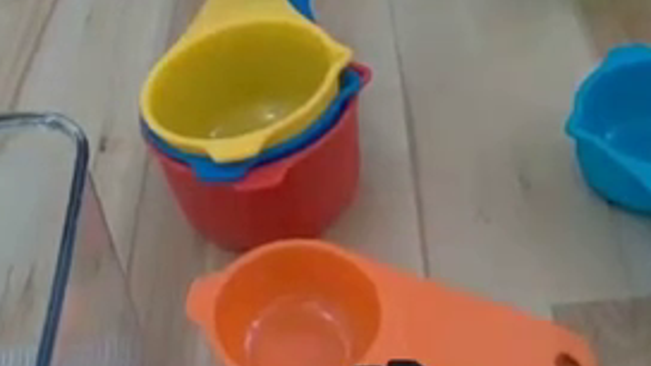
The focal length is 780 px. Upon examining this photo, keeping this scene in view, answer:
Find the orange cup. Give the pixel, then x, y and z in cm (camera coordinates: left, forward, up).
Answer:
[302,331], at (0.8, 27.5, -5.4)

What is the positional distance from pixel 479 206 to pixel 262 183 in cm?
9.6

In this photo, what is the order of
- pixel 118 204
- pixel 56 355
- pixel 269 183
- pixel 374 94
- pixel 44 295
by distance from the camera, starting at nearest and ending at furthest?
pixel 56 355 < pixel 269 183 < pixel 44 295 < pixel 118 204 < pixel 374 94

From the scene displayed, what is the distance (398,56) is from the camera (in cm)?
39.1

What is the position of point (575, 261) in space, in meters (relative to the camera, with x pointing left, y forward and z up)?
(-0.093, 0.289, -0.030)

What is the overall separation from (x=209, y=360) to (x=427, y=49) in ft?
0.641

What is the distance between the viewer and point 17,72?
1.389ft

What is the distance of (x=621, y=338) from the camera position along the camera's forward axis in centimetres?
26.3

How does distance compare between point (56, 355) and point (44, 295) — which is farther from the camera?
point (44, 295)

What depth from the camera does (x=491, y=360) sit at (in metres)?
0.243

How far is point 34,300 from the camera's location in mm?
309

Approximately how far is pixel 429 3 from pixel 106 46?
0.575 feet

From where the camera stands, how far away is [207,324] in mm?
249

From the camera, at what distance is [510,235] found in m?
0.302

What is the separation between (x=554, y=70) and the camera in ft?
1.208

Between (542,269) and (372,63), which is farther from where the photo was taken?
(372,63)

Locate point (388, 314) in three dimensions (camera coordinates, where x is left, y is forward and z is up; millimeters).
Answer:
(-20, 248, -43)

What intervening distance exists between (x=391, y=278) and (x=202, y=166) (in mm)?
75
